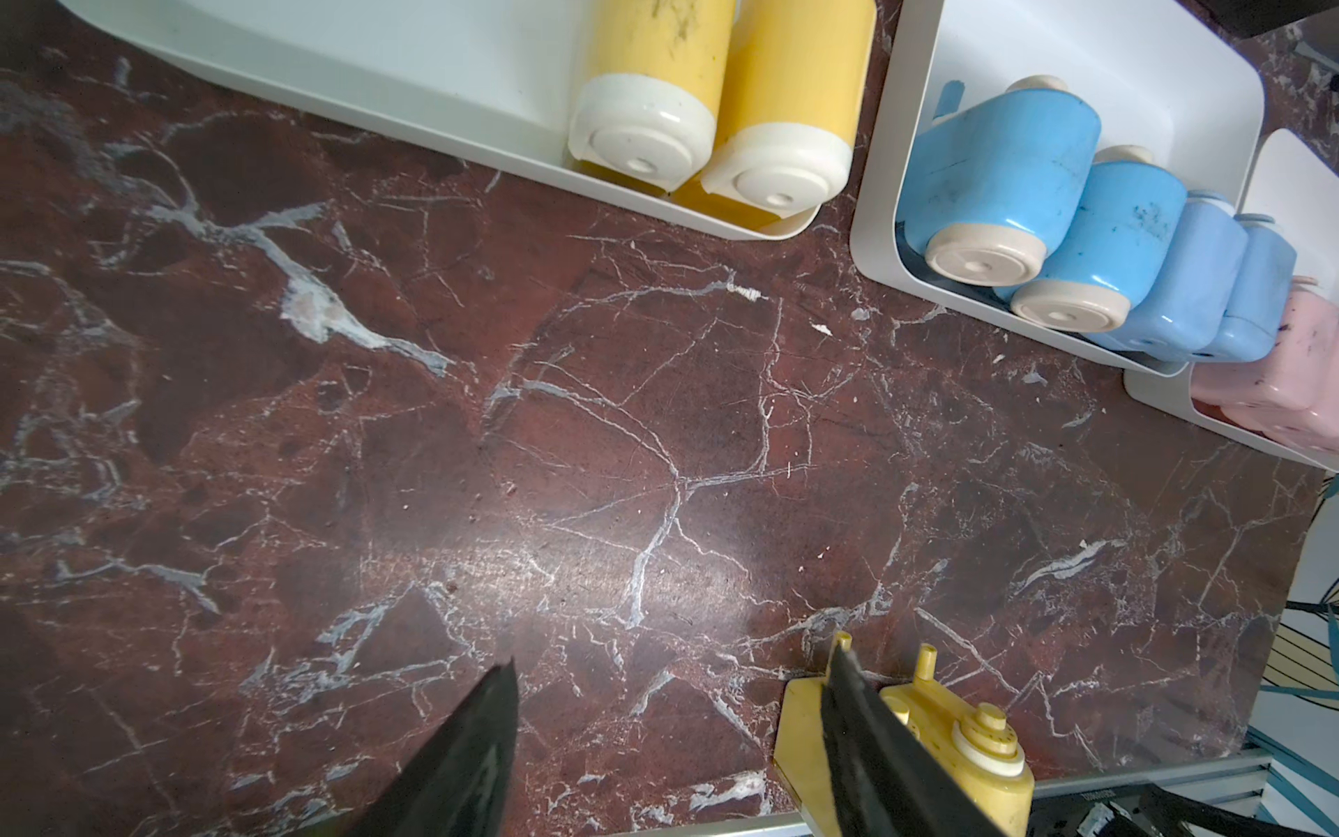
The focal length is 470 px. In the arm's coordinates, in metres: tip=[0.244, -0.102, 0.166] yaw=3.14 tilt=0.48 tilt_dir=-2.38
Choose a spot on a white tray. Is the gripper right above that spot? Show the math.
White tray: pixel (443, 74)
Going straight down, the gripper lands at: (562, 482)
Gap right in the picture ≈ -0.043 m
Gap up in the picture ≈ 0.169 m
Picture right, in the arm's axes = (cos(yaw), sin(yaw)) = (cos(3.14), sin(3.14)) = (-1.000, 0.002)
Picture up, in the arm's axes = (-sin(yaw), cos(yaw)) = (-0.002, -1.000)
Move = gap right * picture right + gap up * picture up = -0.043 * (-1.000, 0.002) + 0.169 * (-0.002, -1.000) = (0.043, -0.169) m
Target = tip + move = (0.244, -0.102) + (0.043, -0.169) = (0.287, -0.271) m
Distance to move = sqrt(0.043^2 + (-0.169)^2) = 0.174 m
Lined up (within 0.02 m)? 0.174 >= 0.02, so no
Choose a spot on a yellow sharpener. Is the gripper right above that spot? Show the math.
Yellow sharpener: pixel (969, 739)
Going straight down, the gripper lands at: (562, 482)
Gap right in the picture ≈ 0.194 m
Gap up in the picture ≈ -0.129 m
Picture right, in the arm's axes = (cos(yaw), sin(yaw)) = (cos(3.14), sin(3.14)) = (-1.000, 0.002)
Picture up, in the arm's axes = (-sin(yaw), cos(yaw)) = (-0.002, -1.000)
Move = gap right * picture right + gap up * picture up = 0.194 * (-1.000, 0.002) + (-0.129) * (-0.002, -1.000) = (-0.194, 0.129) m
Target = tip + move = (0.244, -0.102) + (-0.194, 0.129) = (0.050, 0.027) m
Distance to move = sqrt((-0.194)^2 + 0.129^2) = 0.233 m
Lined up (within 0.02 m)? 0.233 >= 0.02, so no
